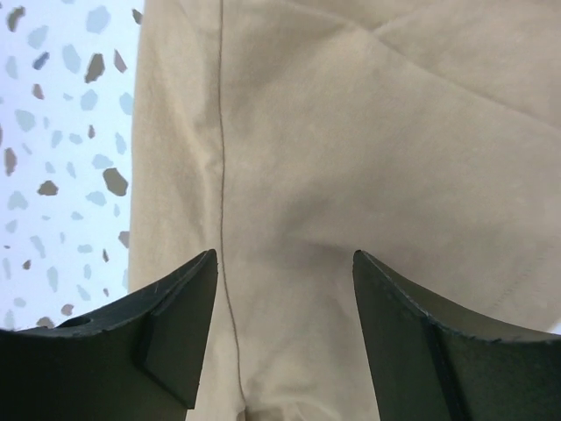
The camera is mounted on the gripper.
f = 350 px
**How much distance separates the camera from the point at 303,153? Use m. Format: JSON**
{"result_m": 0.178}

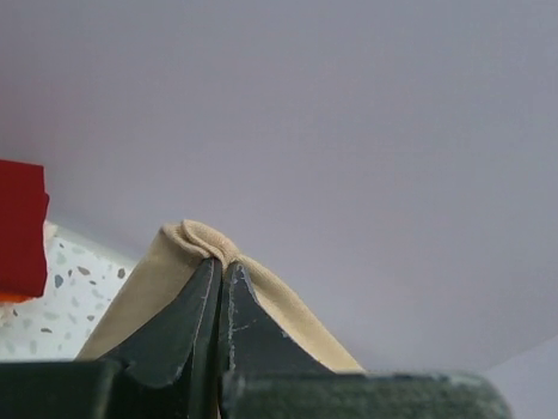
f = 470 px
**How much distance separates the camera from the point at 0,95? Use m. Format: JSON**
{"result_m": 0.566}

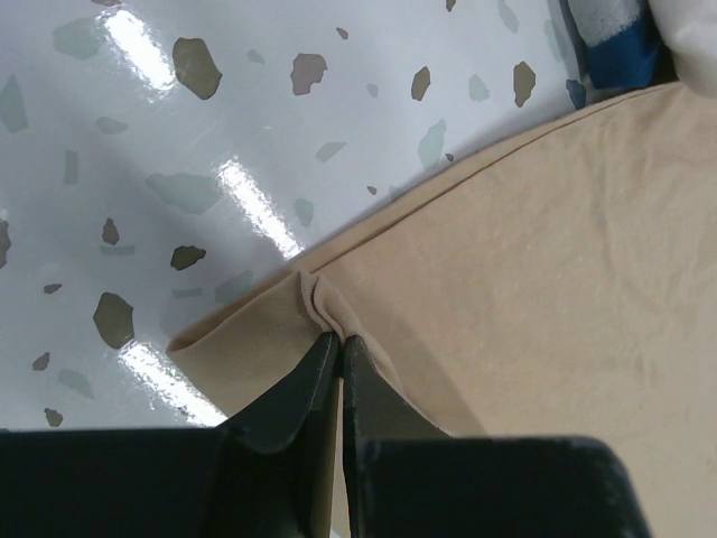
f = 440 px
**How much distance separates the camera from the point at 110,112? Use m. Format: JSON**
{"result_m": 0.137}

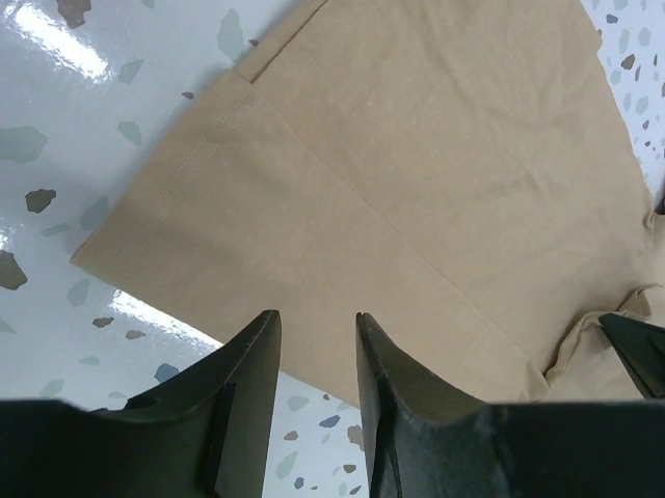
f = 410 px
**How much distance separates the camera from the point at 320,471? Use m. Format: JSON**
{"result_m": 0.292}

